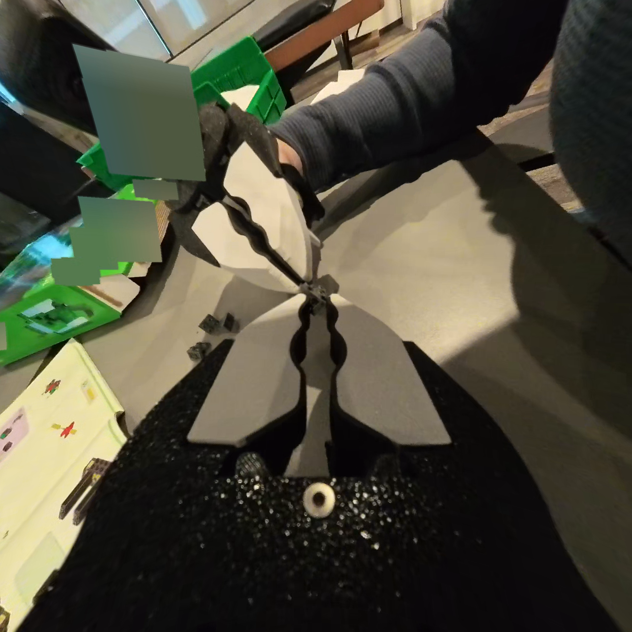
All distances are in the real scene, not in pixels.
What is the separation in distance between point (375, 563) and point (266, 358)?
0.06 metres

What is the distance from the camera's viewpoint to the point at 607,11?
95mm

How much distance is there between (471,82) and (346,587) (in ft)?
1.10

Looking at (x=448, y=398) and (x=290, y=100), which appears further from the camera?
(x=290, y=100)

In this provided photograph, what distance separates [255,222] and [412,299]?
0.406 feet

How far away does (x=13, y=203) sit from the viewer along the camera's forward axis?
273.9 cm

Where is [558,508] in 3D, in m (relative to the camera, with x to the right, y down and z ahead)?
(0.103, 0.082, 0.113)

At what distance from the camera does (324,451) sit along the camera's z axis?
0.16m

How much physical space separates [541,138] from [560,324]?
0.911ft

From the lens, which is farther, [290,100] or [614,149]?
[290,100]

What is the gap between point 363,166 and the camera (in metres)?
0.26

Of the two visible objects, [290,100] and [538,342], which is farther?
[290,100]

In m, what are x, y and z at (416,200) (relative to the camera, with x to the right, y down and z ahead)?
(0.096, -0.111, 0.255)

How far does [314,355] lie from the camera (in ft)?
0.67

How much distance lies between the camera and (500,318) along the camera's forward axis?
0.17 m

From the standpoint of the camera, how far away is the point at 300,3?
2.013ft

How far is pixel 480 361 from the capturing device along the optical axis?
0.16 metres

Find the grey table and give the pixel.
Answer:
(427, 273)
